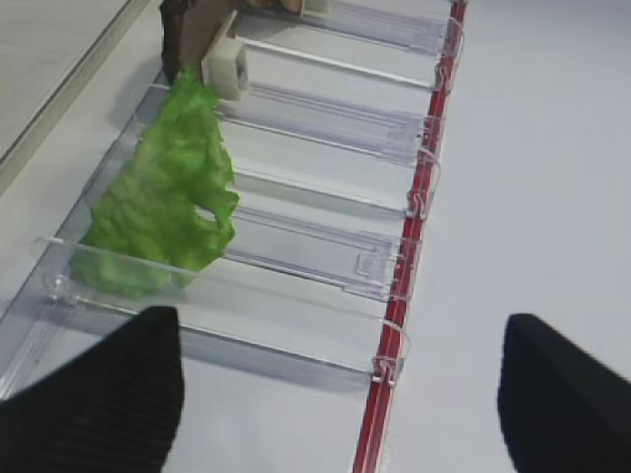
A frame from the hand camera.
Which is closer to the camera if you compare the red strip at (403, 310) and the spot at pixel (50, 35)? The nearer one is the red strip at (403, 310).
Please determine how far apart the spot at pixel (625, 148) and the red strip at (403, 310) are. roughly 20.9 centimetres
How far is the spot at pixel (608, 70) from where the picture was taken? 45.1 centimetres.
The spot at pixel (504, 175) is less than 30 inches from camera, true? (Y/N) Y.
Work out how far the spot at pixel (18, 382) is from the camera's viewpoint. Maybe 29.2 centimetres.
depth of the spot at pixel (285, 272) About 33.3 centimetres.
